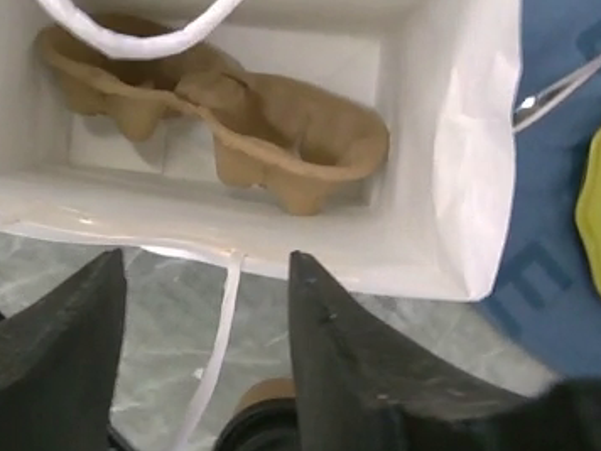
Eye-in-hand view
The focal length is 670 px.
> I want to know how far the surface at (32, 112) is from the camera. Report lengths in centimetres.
39.0 centimetres
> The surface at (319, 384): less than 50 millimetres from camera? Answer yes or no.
no
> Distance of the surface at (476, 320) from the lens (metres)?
0.479 metres
